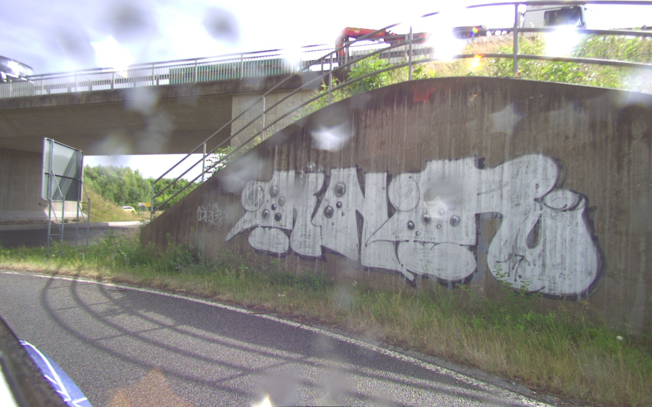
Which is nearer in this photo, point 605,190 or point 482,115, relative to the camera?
point 605,190

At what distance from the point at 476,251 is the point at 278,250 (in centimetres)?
410

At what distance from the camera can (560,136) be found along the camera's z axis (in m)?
4.56

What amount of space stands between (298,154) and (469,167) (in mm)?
3539

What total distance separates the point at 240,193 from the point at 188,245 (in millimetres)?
2114

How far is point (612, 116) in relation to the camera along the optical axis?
13.8 ft

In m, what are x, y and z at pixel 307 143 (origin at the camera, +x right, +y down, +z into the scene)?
(-0.28, -1.23, 7.32)

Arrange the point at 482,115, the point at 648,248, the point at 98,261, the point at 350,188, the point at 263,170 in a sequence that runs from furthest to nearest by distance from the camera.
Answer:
1. the point at 98,261
2. the point at 263,170
3. the point at 350,188
4. the point at 482,115
5. the point at 648,248

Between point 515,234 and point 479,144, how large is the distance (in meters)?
1.42

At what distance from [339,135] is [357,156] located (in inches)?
24.8

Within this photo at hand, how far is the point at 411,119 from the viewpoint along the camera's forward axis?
597 centimetres

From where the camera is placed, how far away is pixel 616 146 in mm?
4158

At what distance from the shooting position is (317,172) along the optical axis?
7127mm

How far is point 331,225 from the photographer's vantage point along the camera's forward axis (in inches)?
271

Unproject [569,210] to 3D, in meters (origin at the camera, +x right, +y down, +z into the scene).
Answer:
(3.26, 0.10, 4.44)

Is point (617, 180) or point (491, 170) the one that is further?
point (491, 170)

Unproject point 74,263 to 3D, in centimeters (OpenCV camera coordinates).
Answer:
(-616, 149, 846)

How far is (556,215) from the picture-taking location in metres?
4.52

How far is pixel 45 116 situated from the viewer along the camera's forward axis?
56.1ft

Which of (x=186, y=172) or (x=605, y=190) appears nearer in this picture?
(x=605, y=190)

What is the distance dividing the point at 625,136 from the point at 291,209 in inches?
219

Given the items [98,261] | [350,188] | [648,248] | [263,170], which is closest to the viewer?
[648,248]

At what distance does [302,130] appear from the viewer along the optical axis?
7409mm
